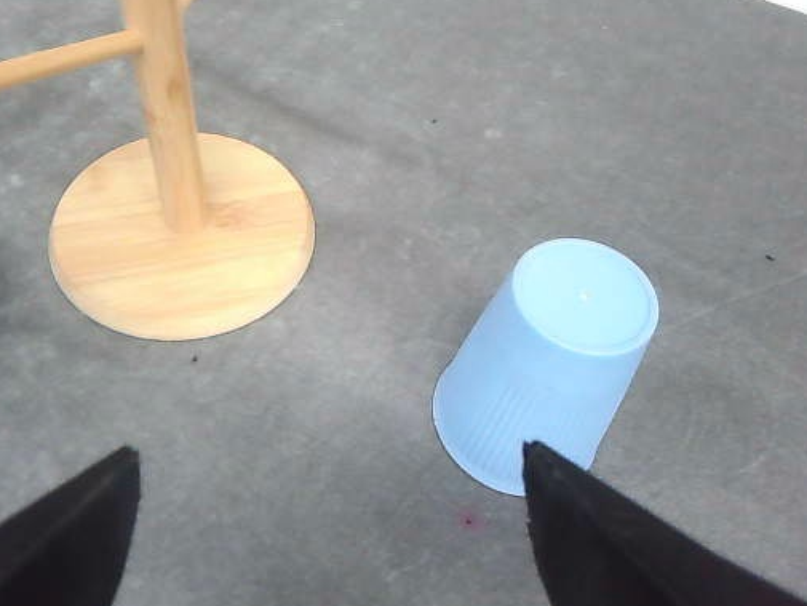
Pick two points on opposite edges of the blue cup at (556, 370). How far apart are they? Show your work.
Real span ~ 6.7 cm
Edge pixels: (473, 329), (620, 402)
Span in the image = sqrt((620 - 473)**2 + (402 - 329)**2) = 164 px
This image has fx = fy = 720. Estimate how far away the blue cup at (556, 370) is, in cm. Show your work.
Distance = focal length * real span / span in the image = 720 * 6.7 / 164 = 29.4 cm
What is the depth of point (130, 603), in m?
0.31
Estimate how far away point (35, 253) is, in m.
0.41
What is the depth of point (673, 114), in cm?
51.7
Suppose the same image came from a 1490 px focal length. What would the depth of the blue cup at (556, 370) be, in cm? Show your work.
Distance = focal length * real span / span in the image = 1490 * 6.7 / 164 = 60.9 cm
